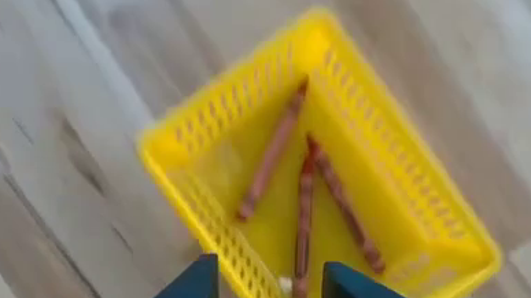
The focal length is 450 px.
Question: Would the tool's pointing direction hit within 3 centimetres of the reddish crayon near (279, 140)?
Answer: yep

Question: For the next grasp on the yellow slotted plastic bin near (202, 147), shift left or shift right?
Answer: left

Question: Suppose you drive the end effector forward by 40 centimetres. Would you still come up short of the reddish crayon near (279, 140)?
Answer: nope

Question: Approach-axis distance from fingertips to the yellow slotted plastic bin, please.
Answer: 16.1 centimetres

